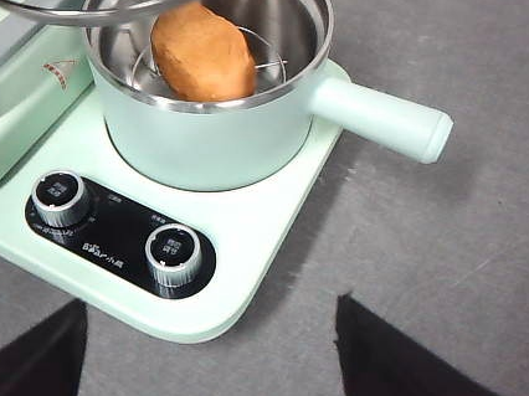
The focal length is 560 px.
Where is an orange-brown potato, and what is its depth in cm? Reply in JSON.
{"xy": [200, 50], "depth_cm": 34.1}
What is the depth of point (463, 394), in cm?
8.1
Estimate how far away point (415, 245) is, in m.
0.418
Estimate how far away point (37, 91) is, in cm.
38.9
